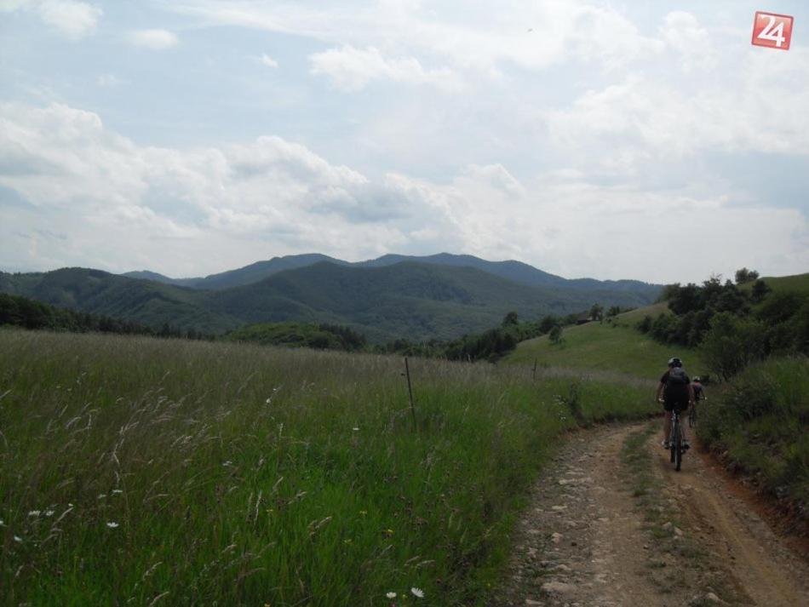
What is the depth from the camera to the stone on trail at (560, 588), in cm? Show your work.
Opposite edges: (541, 587), (575, 588)
Physical size parallel to the image plane ≈ 31.8 cm
Size in pixels = √((575 − 541)² + (588 − 587)²) = 34 px
Focal length ≈ 560 px
Distance from the camera = focal length × physical size ÷ size in pixels = 560 × 31.8 ÷ 34 = 523.8 cm
